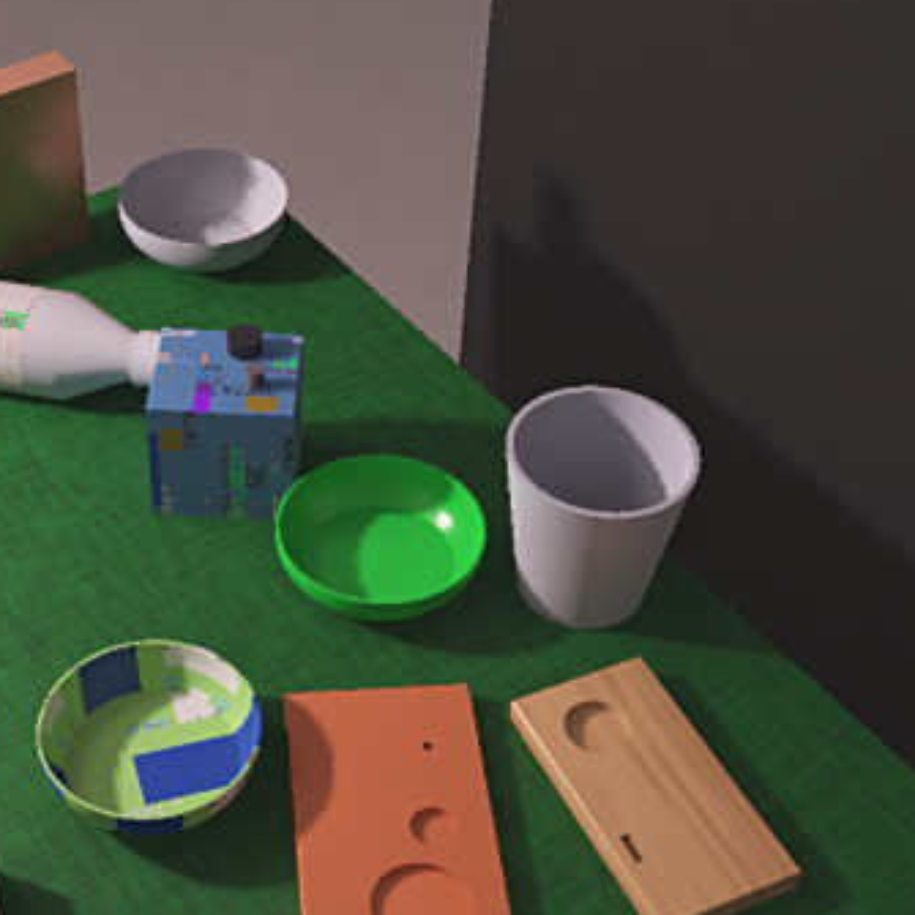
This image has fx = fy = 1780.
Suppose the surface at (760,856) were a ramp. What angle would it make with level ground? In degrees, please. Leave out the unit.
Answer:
0
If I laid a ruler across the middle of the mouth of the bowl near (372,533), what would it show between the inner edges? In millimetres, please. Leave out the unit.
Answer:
98
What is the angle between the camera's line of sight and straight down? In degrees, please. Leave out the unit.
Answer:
47
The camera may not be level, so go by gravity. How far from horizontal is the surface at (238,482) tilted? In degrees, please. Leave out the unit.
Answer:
90
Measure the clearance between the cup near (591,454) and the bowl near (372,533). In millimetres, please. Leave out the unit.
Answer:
14
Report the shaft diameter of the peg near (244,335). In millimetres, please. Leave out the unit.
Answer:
18
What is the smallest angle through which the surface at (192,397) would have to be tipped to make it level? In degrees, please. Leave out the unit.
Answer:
2
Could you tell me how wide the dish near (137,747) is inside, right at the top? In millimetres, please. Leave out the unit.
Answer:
94
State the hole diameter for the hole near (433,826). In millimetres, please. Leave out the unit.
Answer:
20
